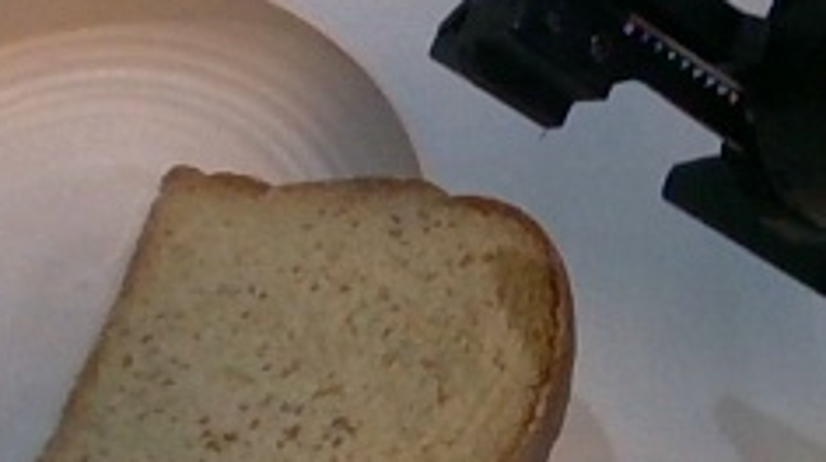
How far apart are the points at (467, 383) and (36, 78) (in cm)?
20.6
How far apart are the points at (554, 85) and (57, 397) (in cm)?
20.8
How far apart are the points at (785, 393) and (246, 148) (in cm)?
19.6
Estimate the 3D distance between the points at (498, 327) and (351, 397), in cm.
4.4
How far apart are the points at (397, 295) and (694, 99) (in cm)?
12.7
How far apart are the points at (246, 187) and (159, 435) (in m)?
0.08
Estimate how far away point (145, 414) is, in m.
0.38
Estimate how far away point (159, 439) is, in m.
0.38
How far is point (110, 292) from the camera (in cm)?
43.0
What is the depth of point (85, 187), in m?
0.46
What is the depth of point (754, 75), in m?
0.29
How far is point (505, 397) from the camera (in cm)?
35.5
